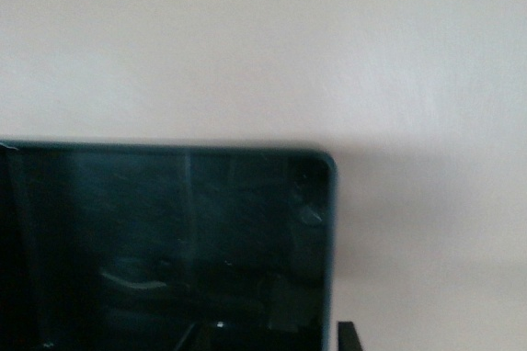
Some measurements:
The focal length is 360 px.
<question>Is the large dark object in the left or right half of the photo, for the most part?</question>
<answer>It is mostly in the left half.</answer>
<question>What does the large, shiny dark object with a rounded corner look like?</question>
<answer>It looks like a glossy rectangular panel, perhaps the screen of a device, though it is not clear exactly what it is.</answer>
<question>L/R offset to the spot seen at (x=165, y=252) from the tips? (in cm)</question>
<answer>11.2 left</answer>
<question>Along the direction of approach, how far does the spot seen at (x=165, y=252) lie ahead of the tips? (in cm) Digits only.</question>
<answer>17.5</answer>
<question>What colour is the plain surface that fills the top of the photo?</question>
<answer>It is a pale pinkish beige.</answer>
